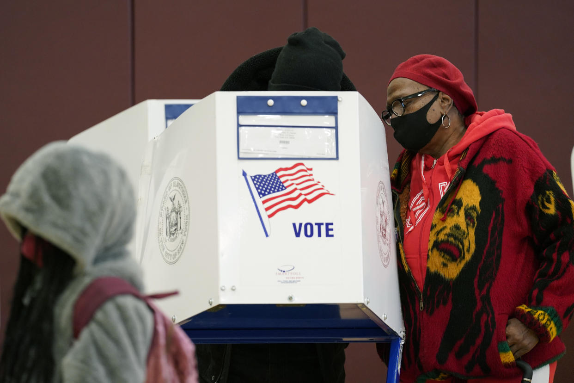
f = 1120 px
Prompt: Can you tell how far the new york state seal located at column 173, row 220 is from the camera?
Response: Depth: 99.8 inches.

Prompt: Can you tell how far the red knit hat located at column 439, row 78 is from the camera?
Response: Depth: 110.6 inches.

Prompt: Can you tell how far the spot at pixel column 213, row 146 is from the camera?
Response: Depth: 95.6 inches.

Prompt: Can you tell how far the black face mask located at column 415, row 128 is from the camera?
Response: Depth: 110.5 inches.

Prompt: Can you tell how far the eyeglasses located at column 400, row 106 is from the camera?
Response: Depth: 111.2 inches.

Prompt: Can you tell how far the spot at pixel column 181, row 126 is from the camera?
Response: Depth: 101.6 inches.

